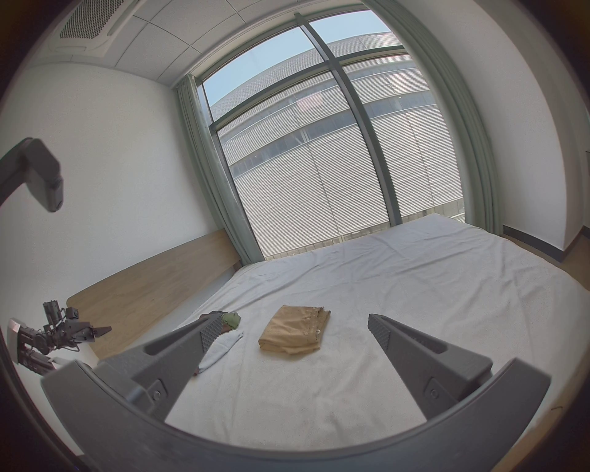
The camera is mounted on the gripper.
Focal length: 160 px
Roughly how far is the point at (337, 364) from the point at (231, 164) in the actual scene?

About 189 centimetres.

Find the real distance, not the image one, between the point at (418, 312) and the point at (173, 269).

About 142 centimetres.

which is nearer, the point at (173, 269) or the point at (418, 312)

The point at (418, 312).

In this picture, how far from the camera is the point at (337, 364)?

About 37 centimetres.

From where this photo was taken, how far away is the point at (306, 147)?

About 137 centimetres.

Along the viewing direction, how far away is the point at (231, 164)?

About 162 centimetres.

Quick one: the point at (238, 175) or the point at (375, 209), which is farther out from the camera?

The point at (238, 175).

